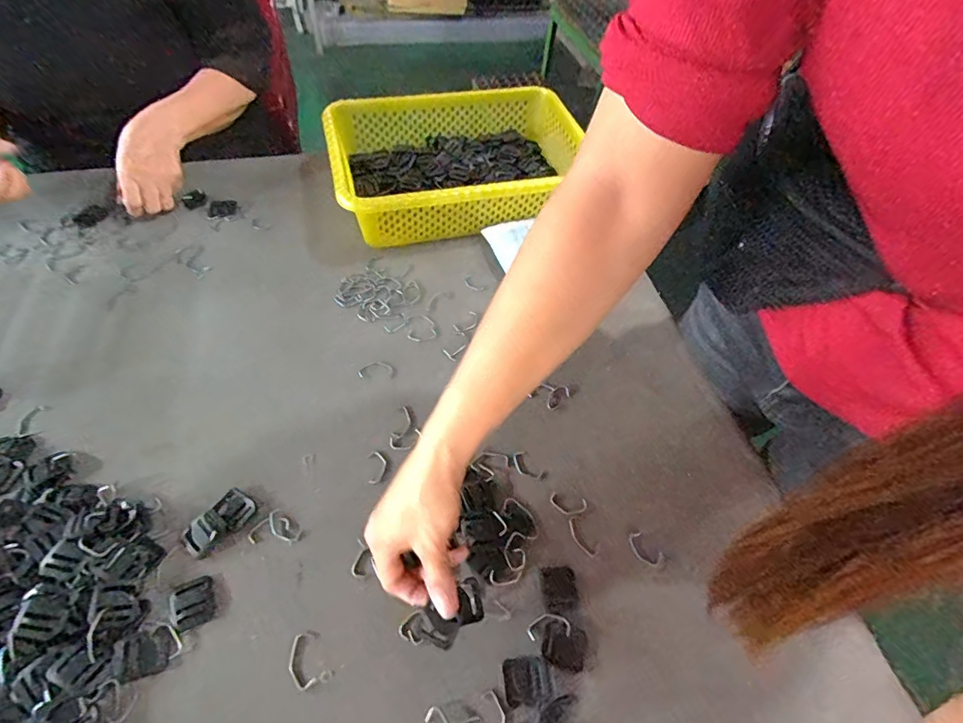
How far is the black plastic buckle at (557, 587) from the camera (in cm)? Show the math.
Edge pixels: (559, 565), (559, 614)
Real span ≈ 4.1 cm
Apparent span = 614 − 565 = 49 px
Focal length ≈ 480 px
Distance from the camera = focal length × real span / apparent span = 480 × 4.1 / 49 = 40.2 cm
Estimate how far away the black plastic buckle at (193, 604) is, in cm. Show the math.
Edge pixels: (170, 614), (217, 596)
Real span ≈ 4.0 cm
Apparent span = √((217 − 170)² + (614 − 596)²) = 50 px
Distance from the camera = focal length × real span / apparent span = 480 × 4.0 / 50 = 38.4 cm
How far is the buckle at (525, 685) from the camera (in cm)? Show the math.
Edge pixels: (503, 681), (554, 681)
Real span ≈ 3.9 cm
Apparent span = 554 − 503 = 51 px
Distance from the camera = focal length × real span / apparent span = 480 × 3.9 / 51 = 36.7 cm
